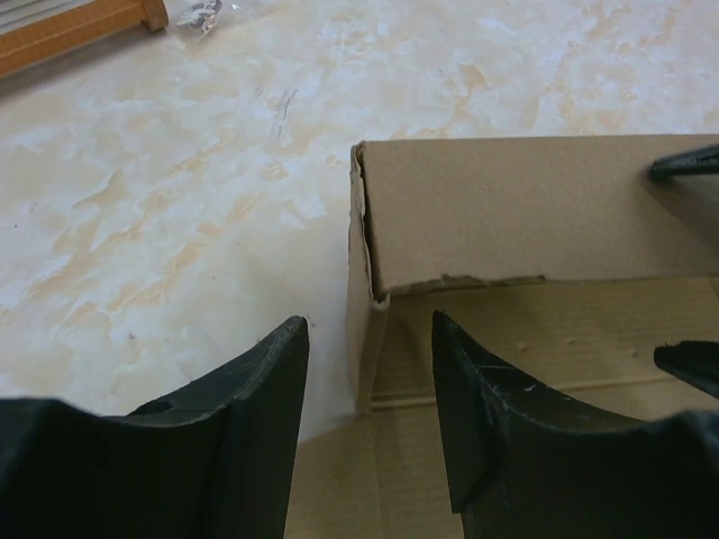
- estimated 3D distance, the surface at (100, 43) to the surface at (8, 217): 12.2 cm.
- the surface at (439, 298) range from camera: 20.1 cm.
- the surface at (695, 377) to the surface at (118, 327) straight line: 20.7 cm.
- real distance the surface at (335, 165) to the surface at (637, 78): 20.4 cm.
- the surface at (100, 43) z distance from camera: 25.8 cm.
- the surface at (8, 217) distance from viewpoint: 20.6 cm.
